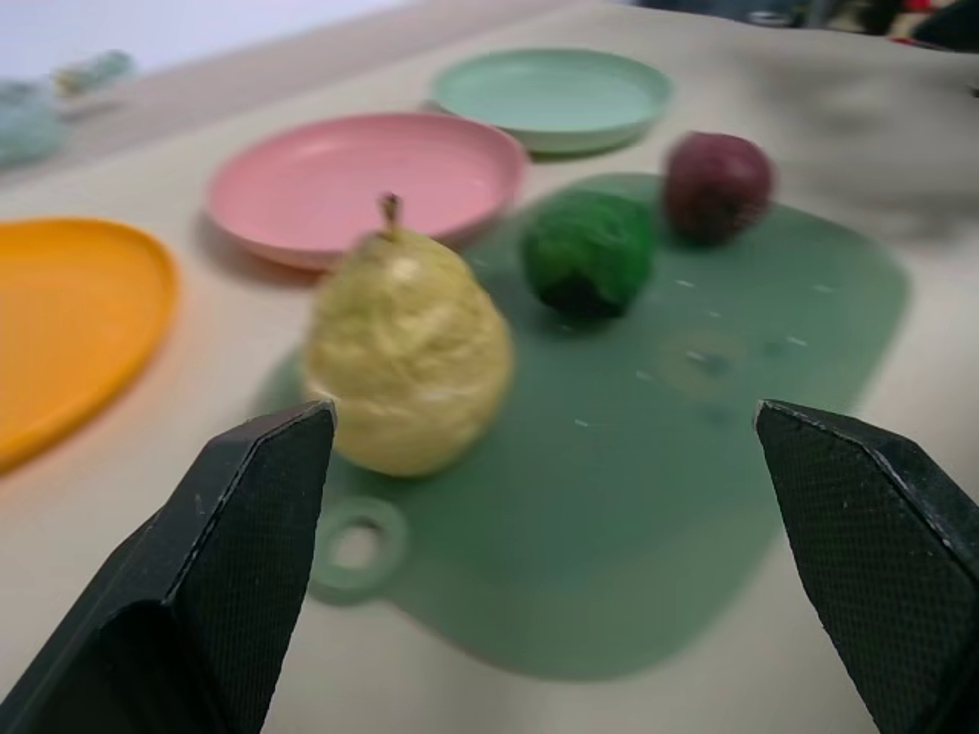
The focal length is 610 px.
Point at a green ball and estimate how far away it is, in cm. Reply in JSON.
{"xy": [586, 245], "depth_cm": 25.0}
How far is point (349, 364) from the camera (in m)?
0.182
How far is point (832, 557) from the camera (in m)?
0.079
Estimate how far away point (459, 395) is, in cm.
18.9
